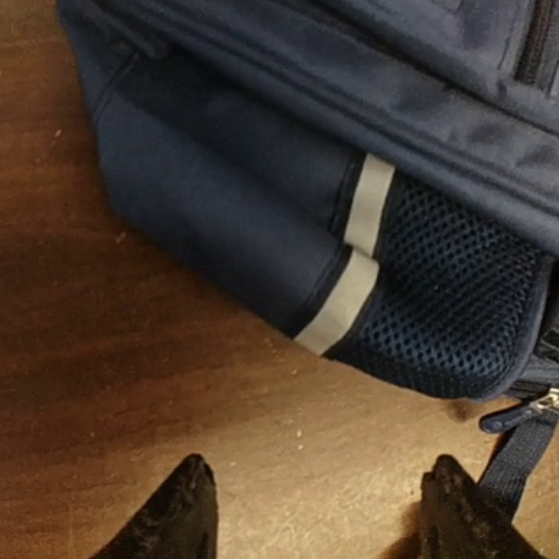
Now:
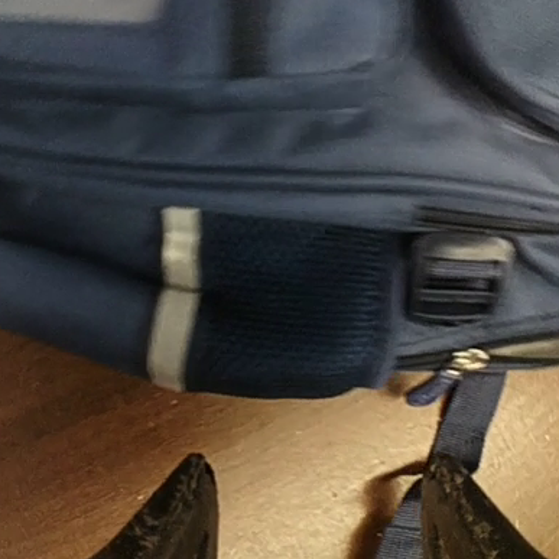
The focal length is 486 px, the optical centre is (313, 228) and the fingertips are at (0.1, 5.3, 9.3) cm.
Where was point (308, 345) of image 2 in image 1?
[455, 344]
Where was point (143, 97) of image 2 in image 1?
[433, 62]
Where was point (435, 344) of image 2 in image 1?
[536, 375]
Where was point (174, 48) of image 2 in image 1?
[469, 32]
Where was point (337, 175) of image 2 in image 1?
[550, 196]
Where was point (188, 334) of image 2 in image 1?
[362, 300]
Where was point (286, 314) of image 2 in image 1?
[445, 308]
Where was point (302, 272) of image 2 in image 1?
[467, 273]
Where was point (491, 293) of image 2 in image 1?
out of view
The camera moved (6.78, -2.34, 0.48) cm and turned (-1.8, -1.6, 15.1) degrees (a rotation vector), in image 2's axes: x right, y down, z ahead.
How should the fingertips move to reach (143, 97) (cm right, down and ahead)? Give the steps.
In image 1: (433, 62)
Lens distortion: noticeable, but triangulation still works here
Without the rotation = (433, 62) rotated by (1.8, 1.6, -15.1) degrees = (398, 16)
Disparity in x = 398 - 143 = 255 px
Pixels from centre = 398 - 313 = 85 px
Depth = (focal length · move right - pixels from centre · move ahead) / disparity = (486 · 6.78 - 85 · 0.48) / 255 = (3295.08 - 40.8) / 255 = 3254.28 / 255 = 12.8 cm
Right of the camera ≈ -4.8 cm
Down from the camera ≈ -3.7 cm
Offset = (right, down, depth) - fingertips = (-4.8, -3.7, 12.8) - (0.1, 5.3, 9.3) = (-4.9, -9.0, 3.5) cm
Between the fingers? no
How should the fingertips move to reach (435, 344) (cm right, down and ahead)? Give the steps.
In image 1: (536, 375)
Lens distortion: too large to triangulate
Depth ≈ 16.9 cm
Right of the camera ≈ 4.4 cm
Down from the camera ≈ 4.2 cm
Offset = (right, down, depth) - fingertips = (4.4, 4.2, 16.9) - (0.1, 5.3, 9.3) = (4.3, -1.1, 7.6) cm
Between the fingers? no
